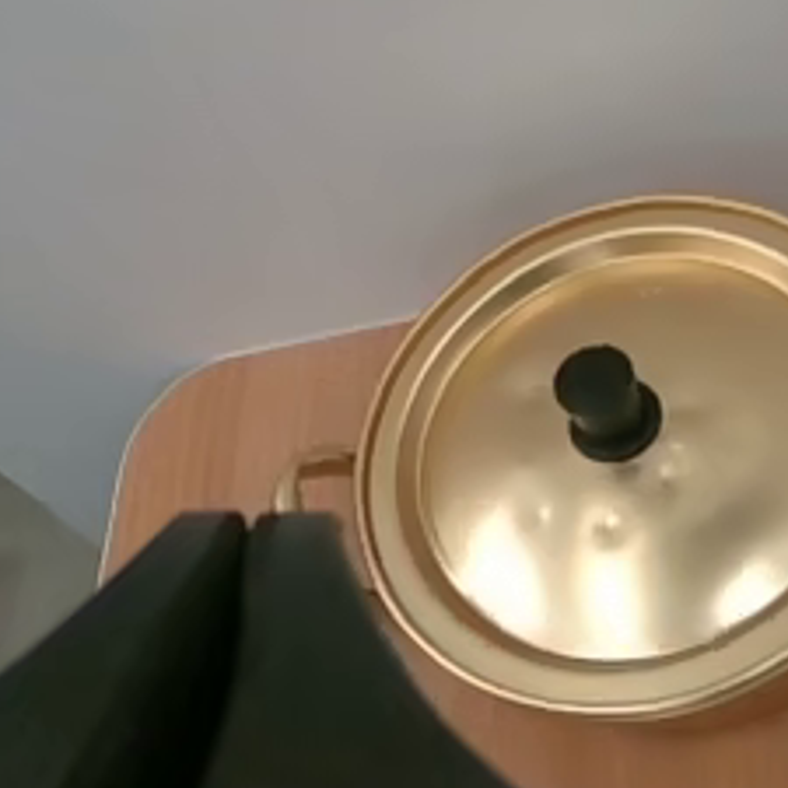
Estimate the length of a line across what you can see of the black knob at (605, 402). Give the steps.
Physical size ≈ 3.4 cm
Edge pixels: (581, 353), (633, 456)
Size in pixels = √((633 - 581)² + (456 - 353)²) = 115 px
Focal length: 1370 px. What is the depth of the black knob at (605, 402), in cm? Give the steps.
Distance from the camera = focal length · physical size / size in pixels = 1370 · 3.4 / 115 = 40.5 cm
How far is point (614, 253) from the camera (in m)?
0.446
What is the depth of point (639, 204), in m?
0.448
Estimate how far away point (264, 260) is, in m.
0.536
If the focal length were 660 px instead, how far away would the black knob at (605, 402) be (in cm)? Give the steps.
Distance from the camera = focal length · physical size / size in pixels = 660 · 3.4 / 115 = 19.5 cm
